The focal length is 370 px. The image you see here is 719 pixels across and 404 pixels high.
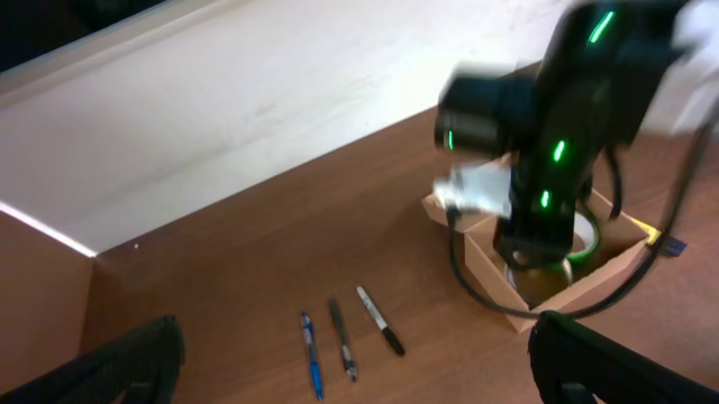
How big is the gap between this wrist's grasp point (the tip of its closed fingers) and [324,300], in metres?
0.557

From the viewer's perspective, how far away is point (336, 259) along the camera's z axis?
67.3 centimetres

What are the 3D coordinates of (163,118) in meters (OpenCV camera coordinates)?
(-0.355, -0.152, 0.654)

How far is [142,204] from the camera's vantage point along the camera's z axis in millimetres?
774

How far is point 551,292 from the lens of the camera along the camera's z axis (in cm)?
54.0

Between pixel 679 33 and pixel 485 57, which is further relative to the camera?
pixel 485 57

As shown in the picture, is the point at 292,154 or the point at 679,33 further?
the point at 292,154

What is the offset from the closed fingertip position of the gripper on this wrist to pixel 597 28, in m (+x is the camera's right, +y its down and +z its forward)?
(0.138, -0.135, 0.114)

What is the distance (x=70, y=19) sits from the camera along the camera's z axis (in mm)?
548

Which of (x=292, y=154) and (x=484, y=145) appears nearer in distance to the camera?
(x=484, y=145)

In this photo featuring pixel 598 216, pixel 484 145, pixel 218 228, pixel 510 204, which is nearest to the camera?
pixel 484 145

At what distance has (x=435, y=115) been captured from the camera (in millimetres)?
828

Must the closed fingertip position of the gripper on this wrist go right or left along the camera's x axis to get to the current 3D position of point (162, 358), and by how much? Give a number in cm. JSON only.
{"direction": "left", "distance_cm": 4.6}

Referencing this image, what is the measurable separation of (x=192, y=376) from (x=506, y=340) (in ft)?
1.669

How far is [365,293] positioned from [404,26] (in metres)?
0.494

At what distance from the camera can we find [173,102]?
64.0 cm

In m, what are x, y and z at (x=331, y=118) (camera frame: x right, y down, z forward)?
(-0.060, -0.180, 0.778)

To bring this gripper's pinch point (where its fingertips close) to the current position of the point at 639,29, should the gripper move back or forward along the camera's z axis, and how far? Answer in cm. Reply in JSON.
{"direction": "forward", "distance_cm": 10.6}

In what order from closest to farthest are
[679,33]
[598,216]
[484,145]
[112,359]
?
[112,359]
[679,33]
[484,145]
[598,216]

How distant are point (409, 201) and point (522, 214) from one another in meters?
0.373

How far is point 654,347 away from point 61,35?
3.153ft

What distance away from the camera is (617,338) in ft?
1.617

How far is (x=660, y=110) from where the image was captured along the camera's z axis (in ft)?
0.684

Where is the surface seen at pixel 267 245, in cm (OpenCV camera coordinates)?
(-18.4, 8.5, 73.0)

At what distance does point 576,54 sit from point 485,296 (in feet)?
1.428

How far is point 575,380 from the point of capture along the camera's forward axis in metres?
0.078

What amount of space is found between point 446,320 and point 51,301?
72.8 centimetres
